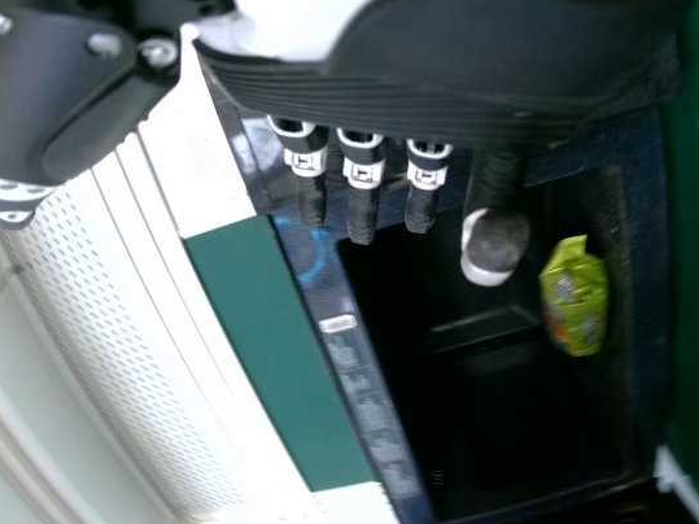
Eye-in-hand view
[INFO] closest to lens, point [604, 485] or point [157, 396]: point [604, 485]
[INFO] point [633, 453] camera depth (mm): 322
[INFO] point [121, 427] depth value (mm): 727
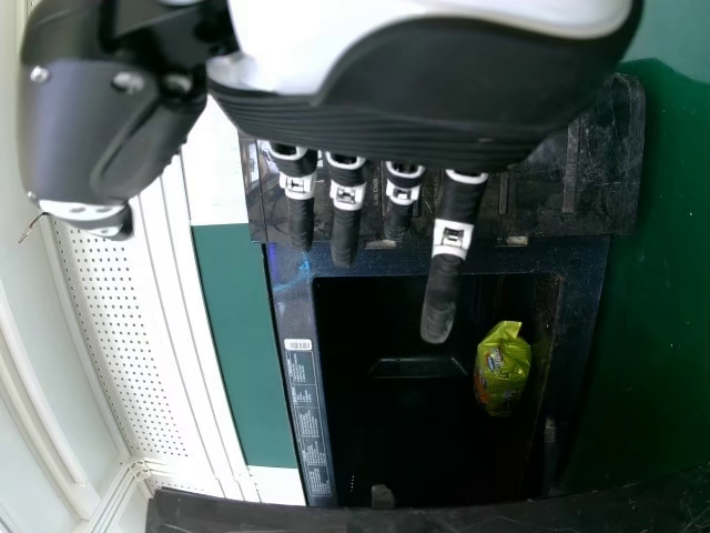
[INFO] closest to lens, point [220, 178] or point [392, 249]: point [392, 249]
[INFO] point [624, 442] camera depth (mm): 233
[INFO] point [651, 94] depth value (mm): 211
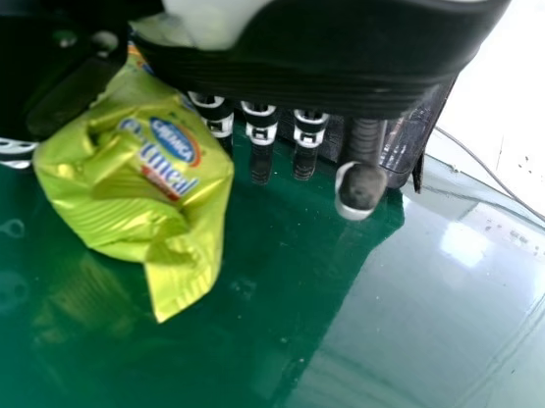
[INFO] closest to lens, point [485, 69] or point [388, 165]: point [388, 165]
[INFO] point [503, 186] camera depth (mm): 551
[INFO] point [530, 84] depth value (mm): 498
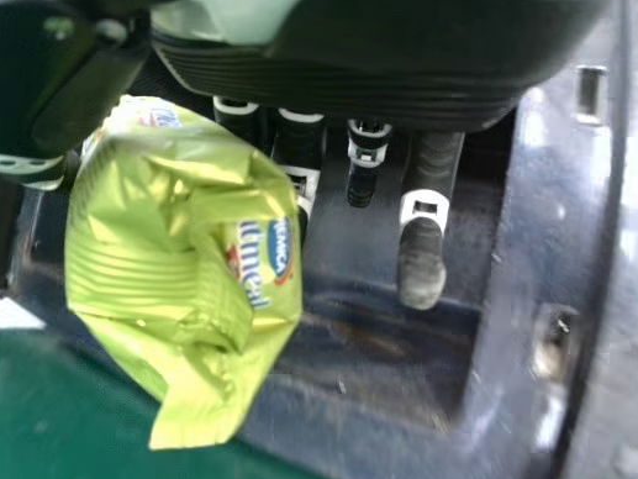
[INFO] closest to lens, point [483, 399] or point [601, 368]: point [601, 368]
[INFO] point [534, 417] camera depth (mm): 133
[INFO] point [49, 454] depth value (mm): 145
